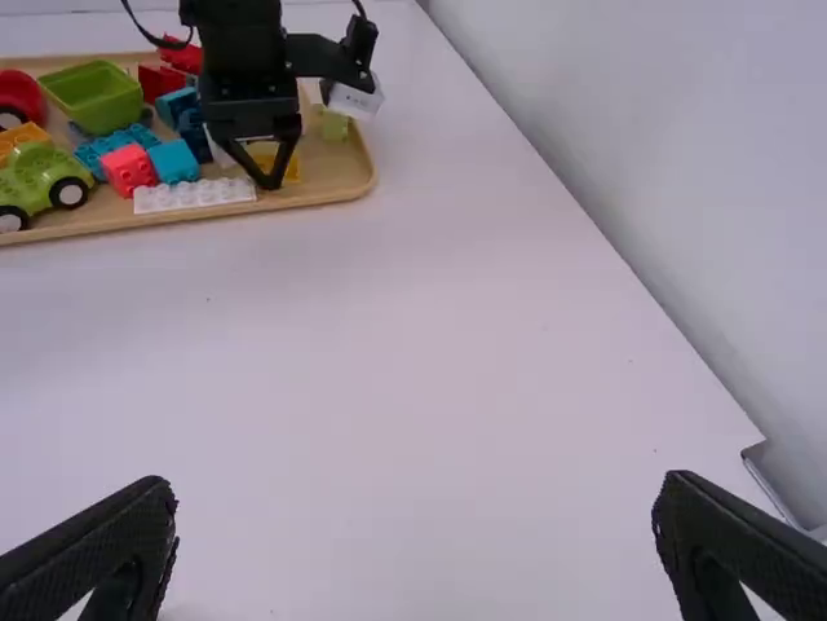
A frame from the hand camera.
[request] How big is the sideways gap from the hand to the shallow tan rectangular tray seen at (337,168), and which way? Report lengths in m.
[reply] 0.076 m left
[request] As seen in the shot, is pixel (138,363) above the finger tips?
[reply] yes
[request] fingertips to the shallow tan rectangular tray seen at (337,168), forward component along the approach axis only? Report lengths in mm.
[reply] around 420 mm
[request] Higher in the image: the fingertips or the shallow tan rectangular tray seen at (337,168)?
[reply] the shallow tan rectangular tray seen at (337,168)
